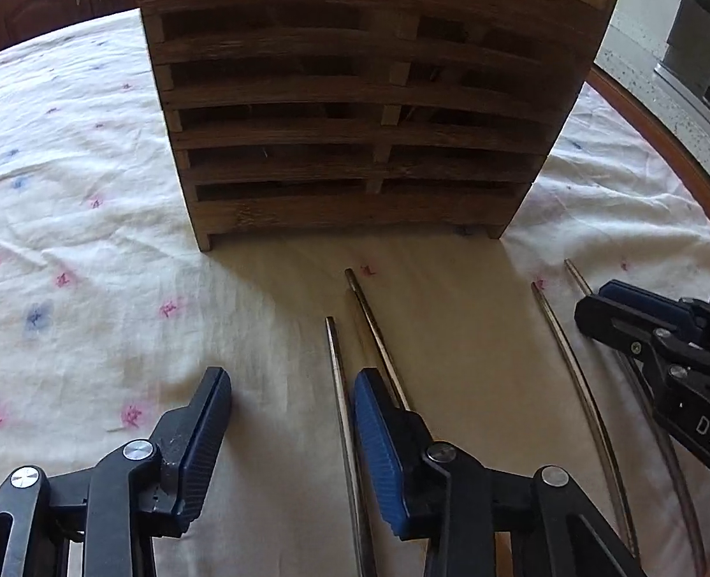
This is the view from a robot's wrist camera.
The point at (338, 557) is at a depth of 97 mm.
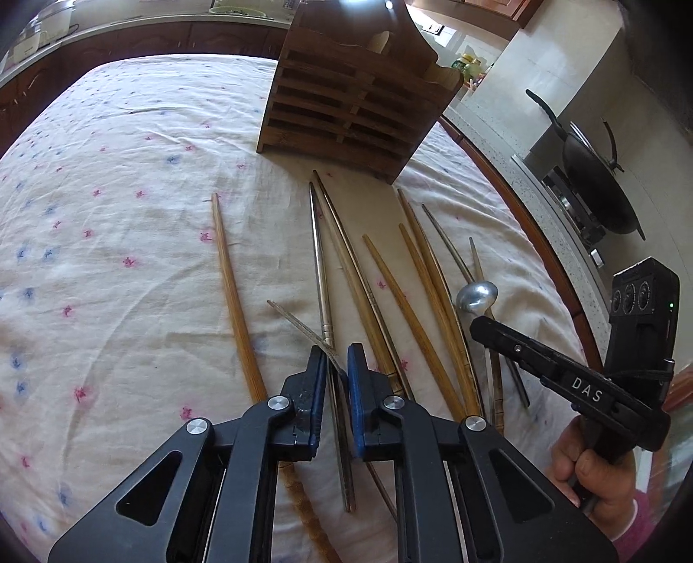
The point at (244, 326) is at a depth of 126 mm.
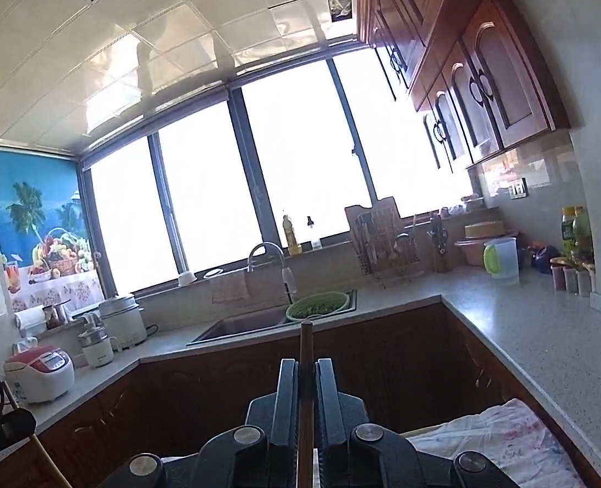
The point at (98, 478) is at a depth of 918 mm.
